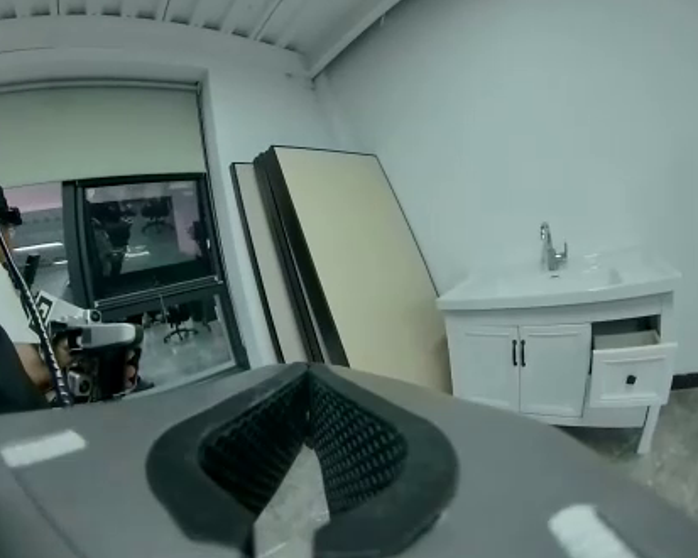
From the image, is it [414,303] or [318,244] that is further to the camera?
[414,303]

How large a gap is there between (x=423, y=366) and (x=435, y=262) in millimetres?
701

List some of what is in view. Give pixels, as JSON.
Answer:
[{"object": "open drawer", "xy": [631, 364]}]

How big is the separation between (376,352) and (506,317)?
0.65 m

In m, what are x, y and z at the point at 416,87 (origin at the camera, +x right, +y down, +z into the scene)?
(0.516, -1.309, 1.463)

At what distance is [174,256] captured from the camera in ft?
4.72

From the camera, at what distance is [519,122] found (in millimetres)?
1164

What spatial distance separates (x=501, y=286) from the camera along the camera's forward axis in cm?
125.2

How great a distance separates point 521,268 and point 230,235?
178.2 centimetres

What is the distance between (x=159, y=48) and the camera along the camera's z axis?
38.65 inches

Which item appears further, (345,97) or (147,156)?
(345,97)

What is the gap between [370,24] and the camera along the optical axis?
4.543ft

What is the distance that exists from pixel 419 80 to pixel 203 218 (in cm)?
181.9

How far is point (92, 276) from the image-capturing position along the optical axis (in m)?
1.07

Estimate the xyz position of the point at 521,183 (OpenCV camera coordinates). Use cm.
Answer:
(100.7, -50.7, 127.8)

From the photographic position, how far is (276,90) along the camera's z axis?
1686mm

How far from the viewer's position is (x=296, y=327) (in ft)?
5.01
